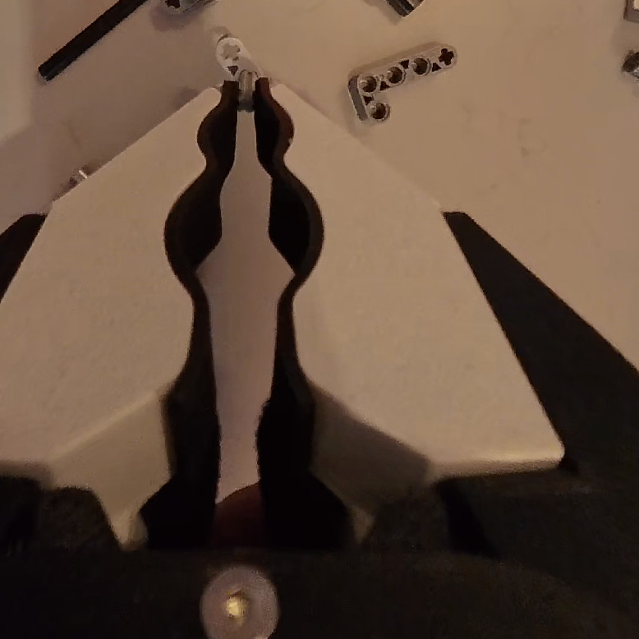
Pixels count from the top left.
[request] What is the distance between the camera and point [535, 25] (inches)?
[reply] 7.6 inches
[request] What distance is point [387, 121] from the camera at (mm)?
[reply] 190 millimetres
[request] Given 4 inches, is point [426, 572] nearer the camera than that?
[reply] yes
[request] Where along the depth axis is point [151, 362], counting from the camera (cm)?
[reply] 7.4 centimetres
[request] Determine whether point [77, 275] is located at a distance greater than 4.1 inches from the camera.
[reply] no
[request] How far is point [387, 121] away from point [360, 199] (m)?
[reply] 0.102 metres
